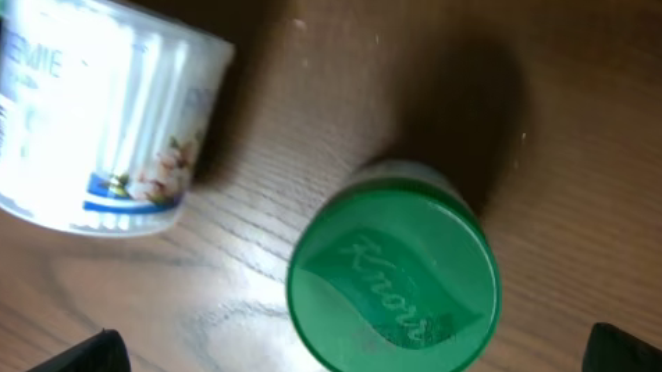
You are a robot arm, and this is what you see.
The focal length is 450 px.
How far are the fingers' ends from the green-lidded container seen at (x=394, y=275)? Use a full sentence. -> The gap between the jaw tips and the green-lidded container seen at (x=394, y=275) is about 4.4 centimeters.
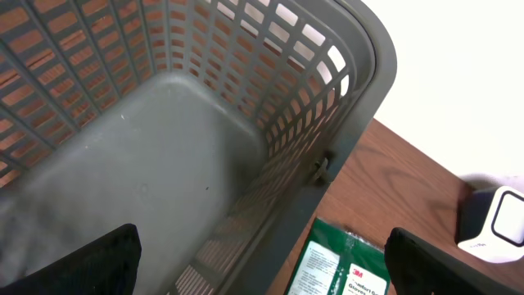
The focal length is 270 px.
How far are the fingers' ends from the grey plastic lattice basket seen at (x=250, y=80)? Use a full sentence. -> The gap between the jaw tips and the grey plastic lattice basket seen at (x=250, y=80) is about 32.1 centimeters.
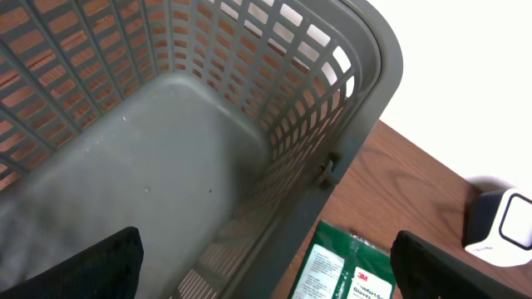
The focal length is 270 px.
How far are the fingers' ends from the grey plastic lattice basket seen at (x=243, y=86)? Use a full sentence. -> The gap between the jaw tips and the grey plastic lattice basket seen at (x=243, y=86) is about 34.2 centimeters.
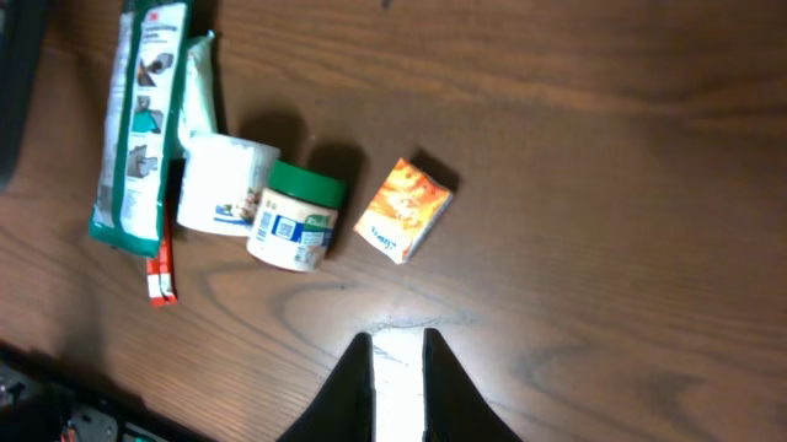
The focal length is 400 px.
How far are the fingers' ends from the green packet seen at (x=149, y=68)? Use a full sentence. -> The gap between the jaw tips and the green packet seen at (x=149, y=68) is about 44.1 centimeters.
